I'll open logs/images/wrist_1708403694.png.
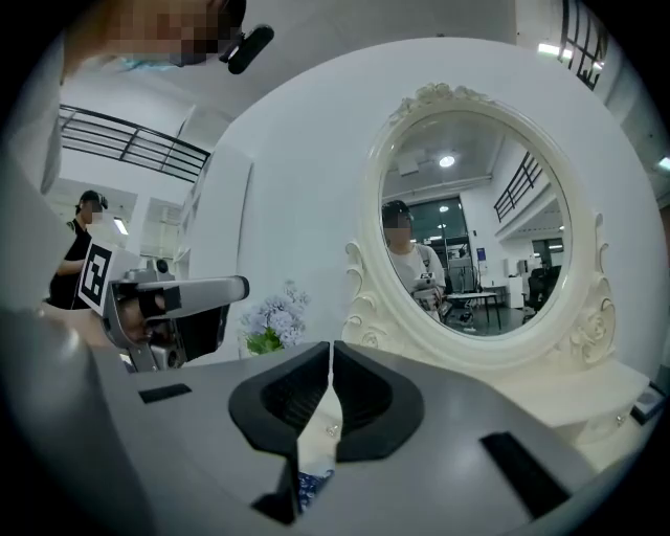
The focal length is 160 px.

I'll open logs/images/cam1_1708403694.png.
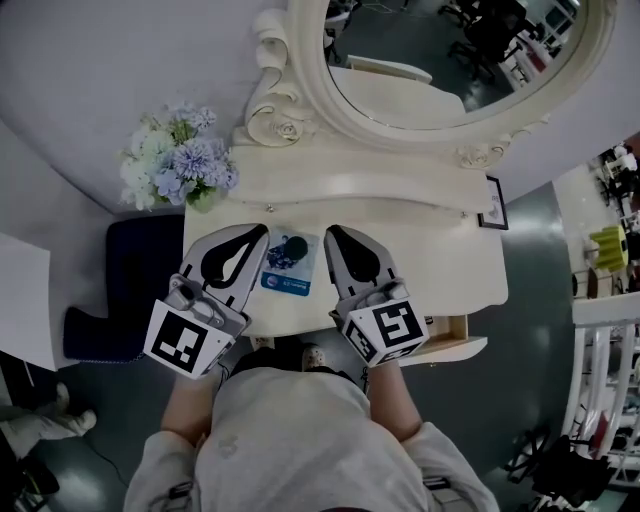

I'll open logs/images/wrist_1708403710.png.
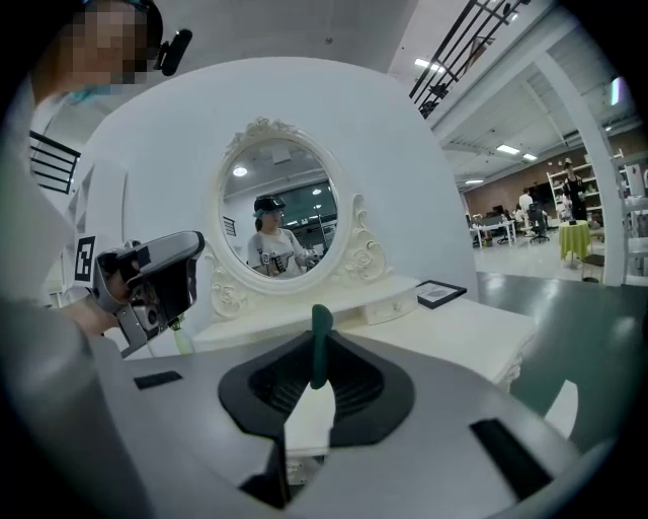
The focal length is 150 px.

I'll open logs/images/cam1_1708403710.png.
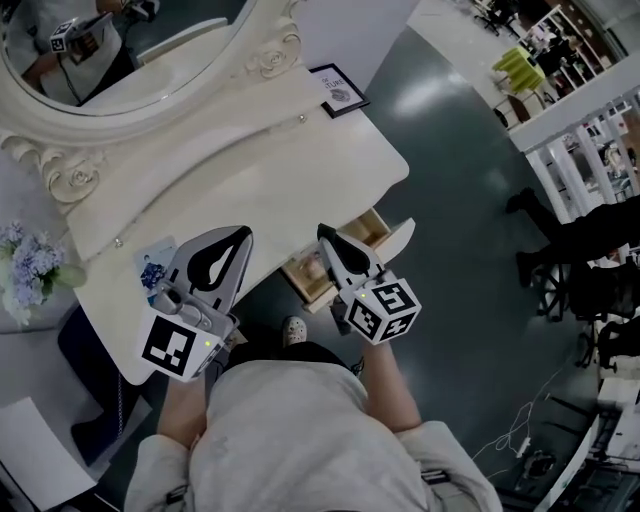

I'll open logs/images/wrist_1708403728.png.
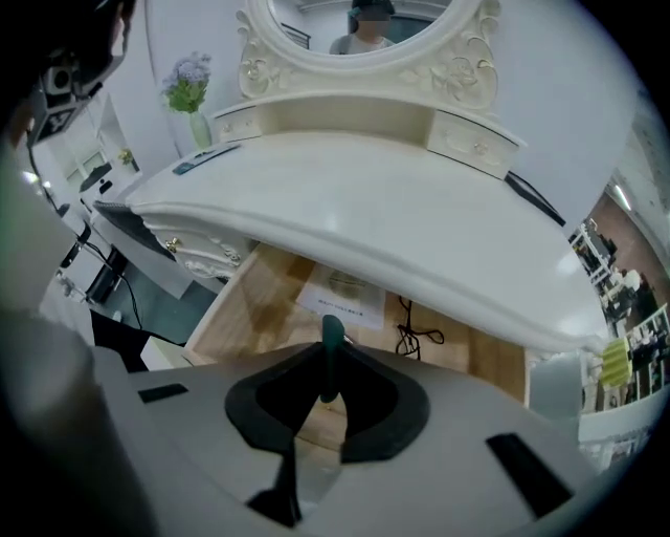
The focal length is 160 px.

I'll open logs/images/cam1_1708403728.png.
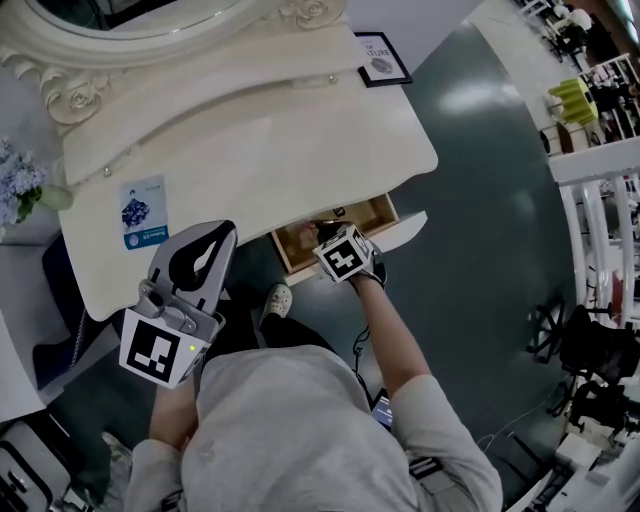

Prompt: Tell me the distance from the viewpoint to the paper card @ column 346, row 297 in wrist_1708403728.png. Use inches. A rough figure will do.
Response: 8

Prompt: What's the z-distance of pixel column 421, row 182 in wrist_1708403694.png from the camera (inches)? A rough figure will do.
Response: 13

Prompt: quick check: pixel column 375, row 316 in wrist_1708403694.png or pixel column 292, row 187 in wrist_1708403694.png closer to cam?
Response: pixel column 375, row 316 in wrist_1708403694.png

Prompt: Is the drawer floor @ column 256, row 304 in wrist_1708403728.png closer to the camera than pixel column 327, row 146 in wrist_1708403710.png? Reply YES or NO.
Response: YES.

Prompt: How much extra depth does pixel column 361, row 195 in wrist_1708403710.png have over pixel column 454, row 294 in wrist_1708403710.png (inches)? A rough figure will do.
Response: 5

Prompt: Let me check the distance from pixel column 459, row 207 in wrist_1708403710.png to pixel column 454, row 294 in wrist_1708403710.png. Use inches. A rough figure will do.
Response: 19

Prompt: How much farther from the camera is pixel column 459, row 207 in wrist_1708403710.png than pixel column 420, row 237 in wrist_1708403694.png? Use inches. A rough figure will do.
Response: 10

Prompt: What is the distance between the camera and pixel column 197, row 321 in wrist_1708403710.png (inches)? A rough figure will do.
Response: 19

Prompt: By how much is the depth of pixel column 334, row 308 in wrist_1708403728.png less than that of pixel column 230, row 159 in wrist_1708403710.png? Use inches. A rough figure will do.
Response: 12

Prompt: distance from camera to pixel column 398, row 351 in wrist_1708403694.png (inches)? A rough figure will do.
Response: 12

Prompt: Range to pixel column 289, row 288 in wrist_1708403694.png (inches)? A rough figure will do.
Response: 14

